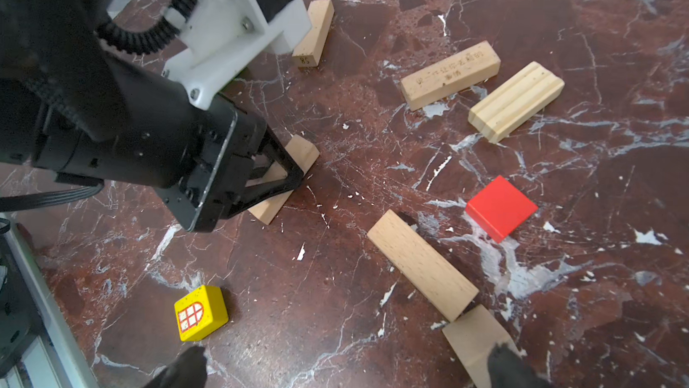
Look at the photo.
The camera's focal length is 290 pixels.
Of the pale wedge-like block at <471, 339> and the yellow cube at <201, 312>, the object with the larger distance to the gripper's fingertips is the yellow cube.
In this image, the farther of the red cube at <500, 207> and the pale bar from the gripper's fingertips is the red cube.
